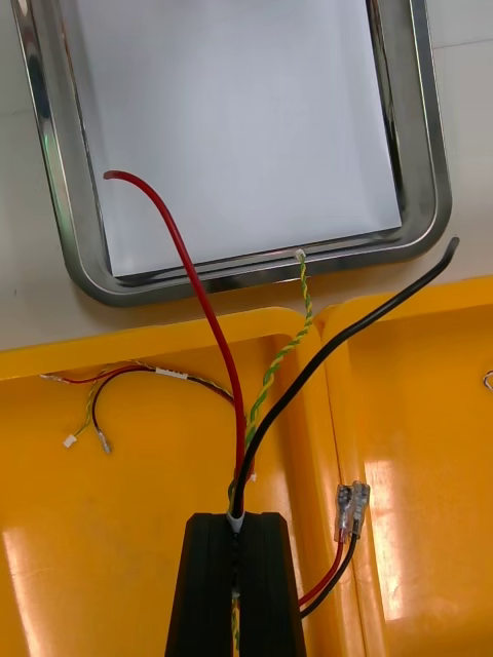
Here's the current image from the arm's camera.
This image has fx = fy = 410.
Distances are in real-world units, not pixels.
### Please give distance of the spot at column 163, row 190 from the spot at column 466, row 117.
Roughly 0.229 m in a straight line.

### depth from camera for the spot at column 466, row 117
0.295 m or so.

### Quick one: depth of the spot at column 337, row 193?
Around 0.293 m.

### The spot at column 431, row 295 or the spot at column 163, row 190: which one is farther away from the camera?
The spot at column 163, row 190.

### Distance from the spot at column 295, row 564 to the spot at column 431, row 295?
They're about 0.231 m apart.

